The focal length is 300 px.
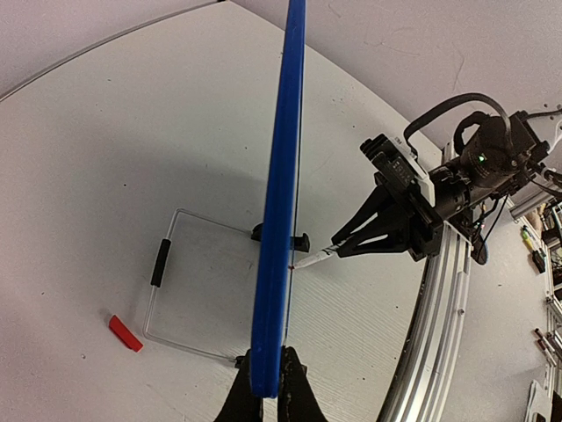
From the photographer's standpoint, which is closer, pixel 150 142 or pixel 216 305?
pixel 216 305

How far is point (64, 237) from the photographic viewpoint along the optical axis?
27.8cm

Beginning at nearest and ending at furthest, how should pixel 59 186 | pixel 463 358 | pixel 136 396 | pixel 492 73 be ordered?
pixel 136 396
pixel 59 186
pixel 463 358
pixel 492 73

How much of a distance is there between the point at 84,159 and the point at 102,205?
0.074m

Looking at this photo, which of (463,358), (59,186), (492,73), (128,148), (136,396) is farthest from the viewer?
(492,73)

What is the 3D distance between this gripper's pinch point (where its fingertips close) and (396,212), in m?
0.222

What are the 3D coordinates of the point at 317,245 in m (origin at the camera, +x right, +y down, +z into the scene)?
(0.059, 0.054, 0.399)

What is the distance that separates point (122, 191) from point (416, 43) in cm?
68.6

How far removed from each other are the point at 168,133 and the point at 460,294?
0.549 metres

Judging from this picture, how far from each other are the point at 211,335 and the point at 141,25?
61.5 cm

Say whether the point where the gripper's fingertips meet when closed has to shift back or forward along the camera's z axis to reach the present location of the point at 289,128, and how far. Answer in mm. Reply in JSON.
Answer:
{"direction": "back", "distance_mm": 25}

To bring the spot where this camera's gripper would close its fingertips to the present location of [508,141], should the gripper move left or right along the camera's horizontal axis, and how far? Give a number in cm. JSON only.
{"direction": "right", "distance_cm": 20.8}

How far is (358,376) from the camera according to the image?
1.066ft

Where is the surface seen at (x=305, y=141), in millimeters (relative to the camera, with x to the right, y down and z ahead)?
(53, -107, 493)

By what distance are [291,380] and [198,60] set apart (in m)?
0.558

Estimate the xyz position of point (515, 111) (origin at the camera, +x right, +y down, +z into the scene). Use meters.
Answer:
(0.601, -0.235, 0.550)

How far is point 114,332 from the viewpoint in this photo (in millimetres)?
254

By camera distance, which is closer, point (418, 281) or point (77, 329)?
point (77, 329)

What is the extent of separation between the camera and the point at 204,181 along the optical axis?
0.382 meters

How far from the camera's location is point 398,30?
584mm

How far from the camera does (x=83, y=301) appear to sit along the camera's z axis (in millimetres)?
257

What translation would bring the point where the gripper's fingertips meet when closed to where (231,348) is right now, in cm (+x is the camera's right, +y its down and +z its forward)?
(-4.5, 10.0, 19.9)

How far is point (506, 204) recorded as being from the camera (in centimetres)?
71.1

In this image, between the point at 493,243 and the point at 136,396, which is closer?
the point at 136,396

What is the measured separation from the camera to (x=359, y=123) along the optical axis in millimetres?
588

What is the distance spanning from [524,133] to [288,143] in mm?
268

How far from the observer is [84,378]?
0.720ft
